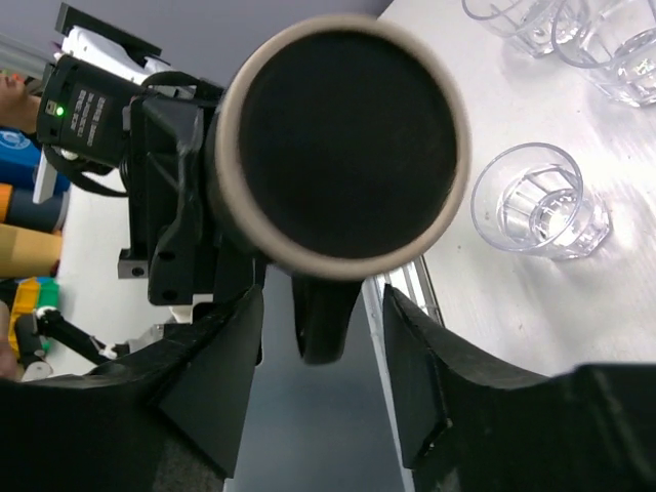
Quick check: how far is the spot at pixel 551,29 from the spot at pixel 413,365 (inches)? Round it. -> 17 inches
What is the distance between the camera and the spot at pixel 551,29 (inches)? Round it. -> 15 inches
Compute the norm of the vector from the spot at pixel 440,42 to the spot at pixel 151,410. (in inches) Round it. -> 22 inches
